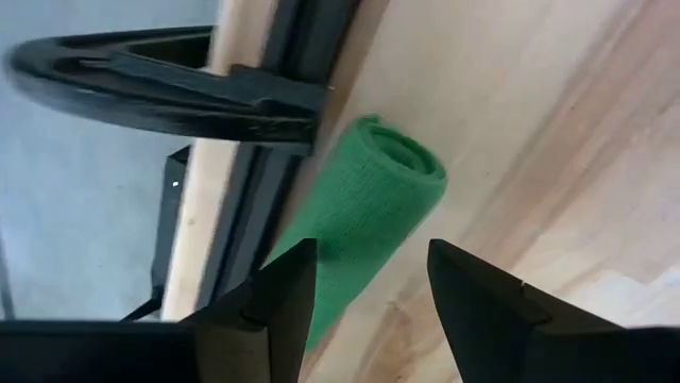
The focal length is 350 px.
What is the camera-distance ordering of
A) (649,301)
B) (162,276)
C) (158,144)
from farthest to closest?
(158,144), (162,276), (649,301)

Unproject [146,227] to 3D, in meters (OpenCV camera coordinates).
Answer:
(-0.755, 0.132, 1.348)

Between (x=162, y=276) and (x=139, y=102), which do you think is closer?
(x=139, y=102)

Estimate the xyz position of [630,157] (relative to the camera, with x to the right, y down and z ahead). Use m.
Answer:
(0.094, -0.011, 0.112)

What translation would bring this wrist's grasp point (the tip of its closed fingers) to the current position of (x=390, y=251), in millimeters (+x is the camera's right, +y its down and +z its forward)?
(6, 1, 5)

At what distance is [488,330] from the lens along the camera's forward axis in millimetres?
71

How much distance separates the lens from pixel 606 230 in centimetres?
12.4

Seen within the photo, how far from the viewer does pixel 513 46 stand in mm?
105

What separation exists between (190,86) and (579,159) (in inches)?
4.94

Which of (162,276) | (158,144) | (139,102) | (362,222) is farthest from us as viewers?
(158,144)

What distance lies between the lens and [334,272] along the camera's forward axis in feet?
0.374

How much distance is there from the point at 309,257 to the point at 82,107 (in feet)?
0.221

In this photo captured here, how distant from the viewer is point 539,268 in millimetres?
138

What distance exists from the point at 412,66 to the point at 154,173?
1290mm

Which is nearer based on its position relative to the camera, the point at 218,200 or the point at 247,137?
the point at 247,137

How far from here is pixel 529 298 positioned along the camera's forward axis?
67 mm

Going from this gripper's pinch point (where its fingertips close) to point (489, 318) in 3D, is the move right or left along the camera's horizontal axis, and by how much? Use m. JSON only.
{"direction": "right", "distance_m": 0.020}

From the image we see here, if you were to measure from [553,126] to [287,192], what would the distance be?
0.313 feet

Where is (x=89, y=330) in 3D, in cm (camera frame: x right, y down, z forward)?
(-2.6, 1.4, 3.6)

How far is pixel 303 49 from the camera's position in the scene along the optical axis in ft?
0.325

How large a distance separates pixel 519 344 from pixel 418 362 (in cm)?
13.3

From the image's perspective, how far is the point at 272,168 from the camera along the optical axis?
0.391 ft

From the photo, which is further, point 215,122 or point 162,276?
point 162,276

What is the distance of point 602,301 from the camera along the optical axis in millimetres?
137

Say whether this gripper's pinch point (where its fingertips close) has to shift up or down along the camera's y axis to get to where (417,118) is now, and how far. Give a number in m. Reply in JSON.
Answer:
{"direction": "up", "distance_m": 0.045}

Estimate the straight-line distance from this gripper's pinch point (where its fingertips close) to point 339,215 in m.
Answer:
0.016
